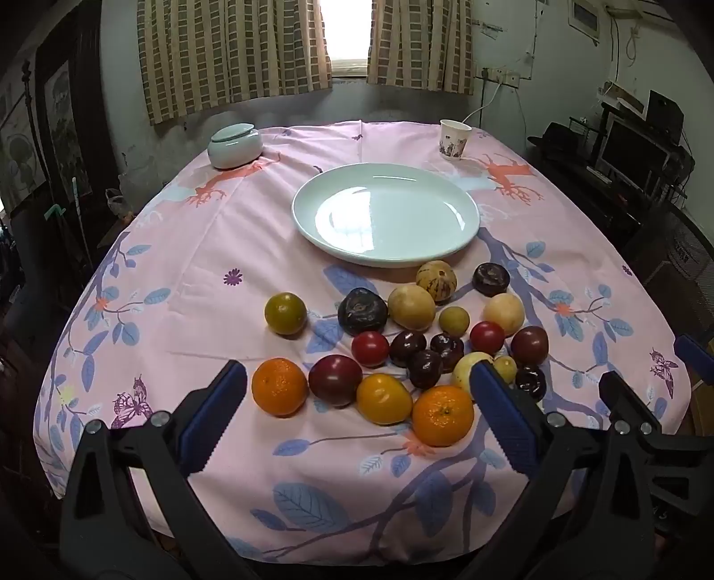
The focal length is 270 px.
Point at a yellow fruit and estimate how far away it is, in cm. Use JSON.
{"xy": [413, 308], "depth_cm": 23.9}
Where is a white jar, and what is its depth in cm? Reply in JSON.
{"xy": [234, 146], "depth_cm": 51.9}
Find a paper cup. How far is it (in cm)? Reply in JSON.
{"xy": [454, 134], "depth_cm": 50.1}
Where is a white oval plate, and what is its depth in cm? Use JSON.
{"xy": [370, 214], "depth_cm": 38.3}
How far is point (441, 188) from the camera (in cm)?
40.9
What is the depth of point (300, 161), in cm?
52.7
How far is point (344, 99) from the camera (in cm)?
104.9
